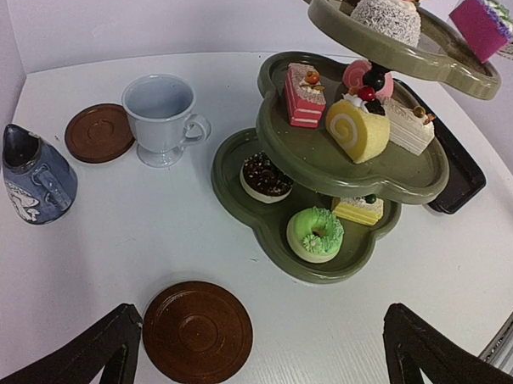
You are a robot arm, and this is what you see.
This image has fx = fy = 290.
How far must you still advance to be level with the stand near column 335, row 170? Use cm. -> 15.9cm
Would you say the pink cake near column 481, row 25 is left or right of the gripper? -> Right
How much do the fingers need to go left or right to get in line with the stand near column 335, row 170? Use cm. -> Right by 6.2cm
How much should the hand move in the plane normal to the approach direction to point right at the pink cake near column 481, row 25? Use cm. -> Right by 17.0cm / up by 12.7cm
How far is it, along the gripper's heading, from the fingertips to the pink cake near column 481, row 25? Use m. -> 0.132m
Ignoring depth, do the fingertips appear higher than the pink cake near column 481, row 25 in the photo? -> No
